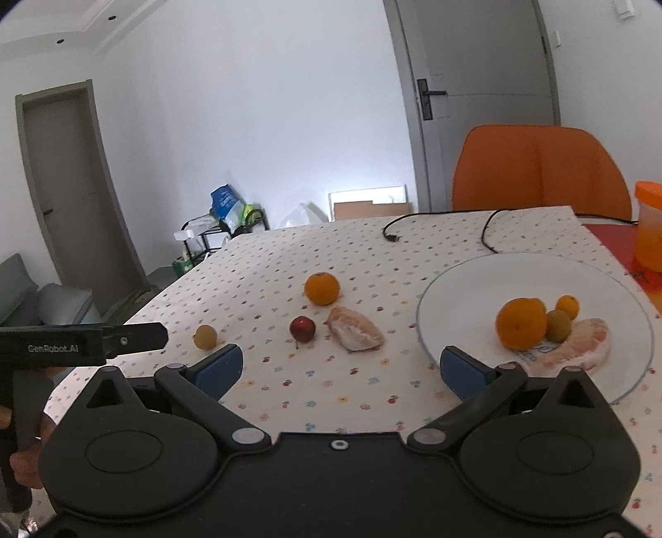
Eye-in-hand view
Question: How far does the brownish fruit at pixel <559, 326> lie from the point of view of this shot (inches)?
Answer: I'd estimate 7.9 in.

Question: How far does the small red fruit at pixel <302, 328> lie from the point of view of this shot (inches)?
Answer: I'd estimate 11.3 in.

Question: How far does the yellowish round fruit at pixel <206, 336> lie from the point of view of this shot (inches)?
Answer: I'd estimate 11.8 in.

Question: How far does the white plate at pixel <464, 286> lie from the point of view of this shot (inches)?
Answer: I'd estimate 10.9 in.

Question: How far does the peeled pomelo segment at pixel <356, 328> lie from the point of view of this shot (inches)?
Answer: I'd estimate 10.5 in.

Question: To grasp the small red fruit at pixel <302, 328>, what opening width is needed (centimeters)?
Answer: Maybe 2.5 cm.

